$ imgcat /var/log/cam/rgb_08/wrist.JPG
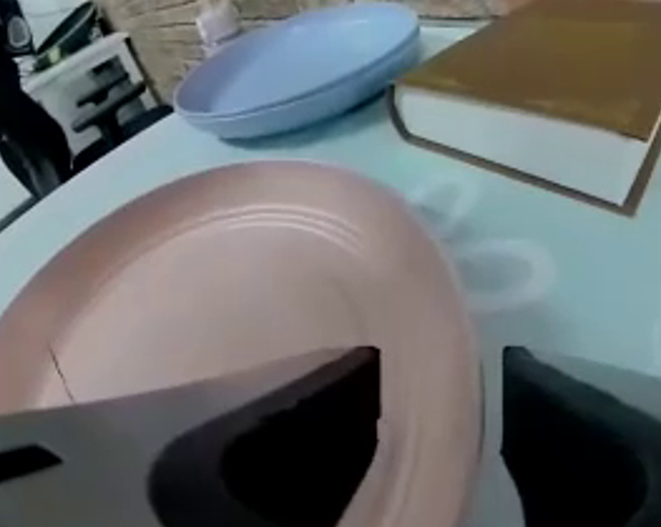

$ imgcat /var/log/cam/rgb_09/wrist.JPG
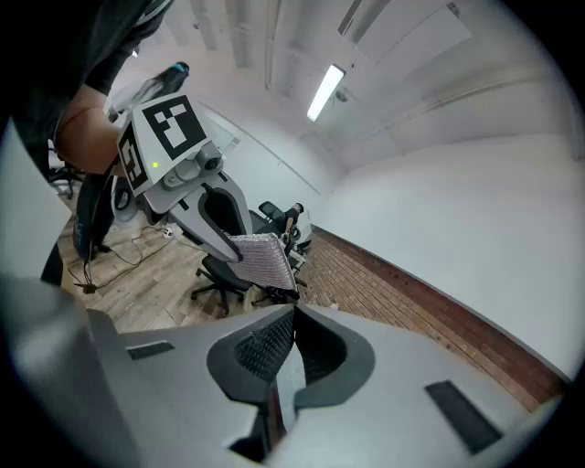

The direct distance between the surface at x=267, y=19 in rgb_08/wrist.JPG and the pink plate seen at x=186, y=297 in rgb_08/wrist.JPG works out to 68.3 cm.
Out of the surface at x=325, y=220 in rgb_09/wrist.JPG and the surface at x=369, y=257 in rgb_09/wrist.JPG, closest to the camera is the surface at x=369, y=257 in rgb_09/wrist.JPG.
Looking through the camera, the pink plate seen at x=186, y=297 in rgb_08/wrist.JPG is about 19.2 cm away.
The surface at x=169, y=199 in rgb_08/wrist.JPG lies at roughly 21.3 cm from the camera.
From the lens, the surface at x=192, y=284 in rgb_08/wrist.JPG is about 19.4 cm away.
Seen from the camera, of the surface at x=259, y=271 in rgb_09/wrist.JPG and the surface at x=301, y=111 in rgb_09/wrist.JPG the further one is the surface at x=301, y=111 in rgb_09/wrist.JPG.
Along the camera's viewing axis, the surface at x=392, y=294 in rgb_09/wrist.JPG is 95.1 cm out.
